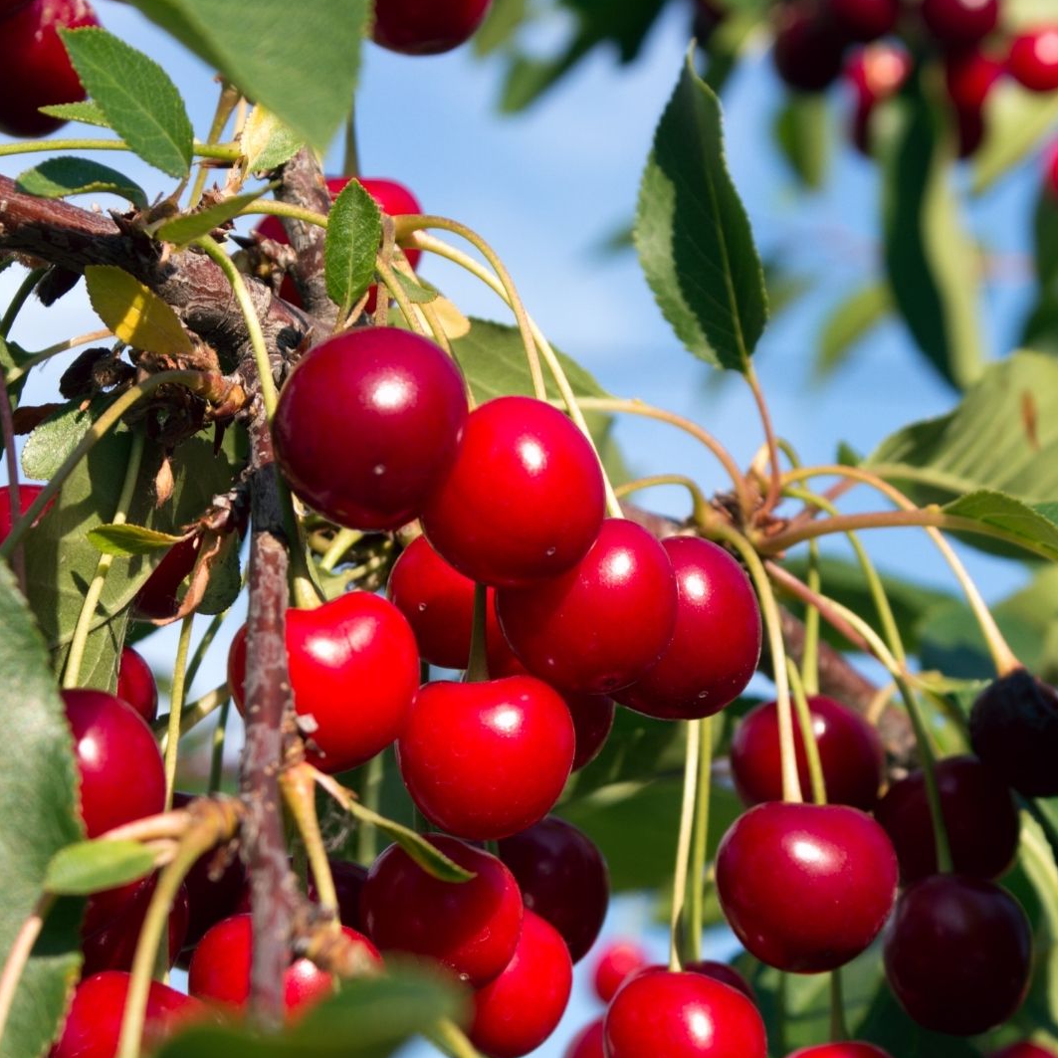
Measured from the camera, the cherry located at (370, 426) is 21 cm away.
